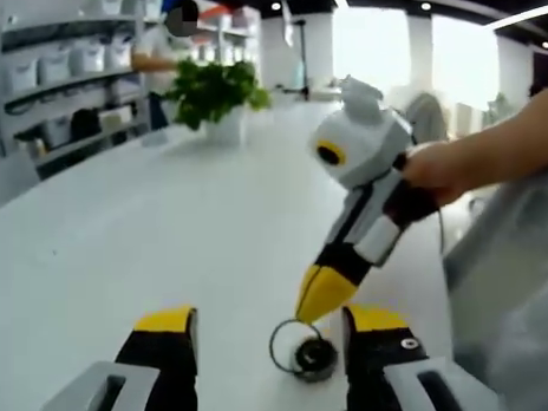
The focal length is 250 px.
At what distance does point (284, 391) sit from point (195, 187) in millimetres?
449

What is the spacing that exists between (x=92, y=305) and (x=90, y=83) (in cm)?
263.1

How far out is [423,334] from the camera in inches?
7.82

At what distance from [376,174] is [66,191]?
786 mm

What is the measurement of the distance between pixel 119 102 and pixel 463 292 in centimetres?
307.5

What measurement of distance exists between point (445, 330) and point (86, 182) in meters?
0.884

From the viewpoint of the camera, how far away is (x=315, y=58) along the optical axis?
4.449 m

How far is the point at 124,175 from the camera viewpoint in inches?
24.83

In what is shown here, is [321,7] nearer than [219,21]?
No

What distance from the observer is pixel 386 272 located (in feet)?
0.936

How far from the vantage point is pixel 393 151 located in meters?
0.178

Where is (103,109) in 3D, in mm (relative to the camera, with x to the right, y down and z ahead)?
(-1863, -1031, 2131)

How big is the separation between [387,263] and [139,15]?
267.6 centimetres

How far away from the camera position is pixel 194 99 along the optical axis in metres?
0.707

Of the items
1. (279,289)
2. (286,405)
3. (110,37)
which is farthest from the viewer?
(110,37)

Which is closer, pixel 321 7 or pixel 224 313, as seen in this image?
pixel 224 313

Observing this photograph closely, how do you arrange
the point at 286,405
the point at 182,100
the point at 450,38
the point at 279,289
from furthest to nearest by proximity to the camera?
the point at 450,38
the point at 182,100
the point at 279,289
the point at 286,405

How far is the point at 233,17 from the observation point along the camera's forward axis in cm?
327.1

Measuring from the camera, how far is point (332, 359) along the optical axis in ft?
0.582

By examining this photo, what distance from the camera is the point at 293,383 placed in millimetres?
177

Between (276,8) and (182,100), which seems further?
(276,8)

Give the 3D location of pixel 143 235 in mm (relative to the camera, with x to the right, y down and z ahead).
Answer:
(-216, 53, 375)

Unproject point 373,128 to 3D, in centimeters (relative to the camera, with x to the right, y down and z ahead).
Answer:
(7.8, -5.9, 17.8)
